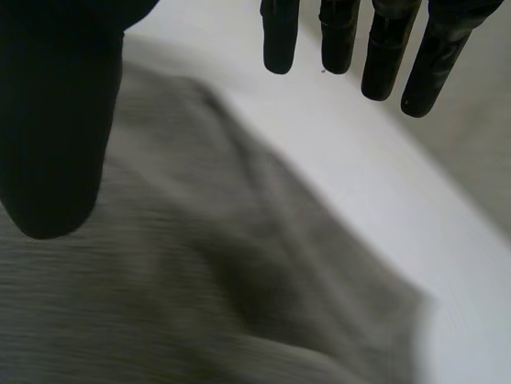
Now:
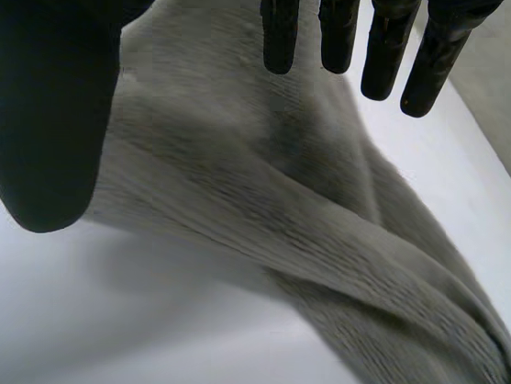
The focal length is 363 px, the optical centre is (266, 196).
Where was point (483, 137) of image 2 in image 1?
[400, 132]
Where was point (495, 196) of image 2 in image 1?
[419, 191]
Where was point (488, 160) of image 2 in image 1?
[407, 155]
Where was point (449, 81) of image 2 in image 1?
[357, 86]
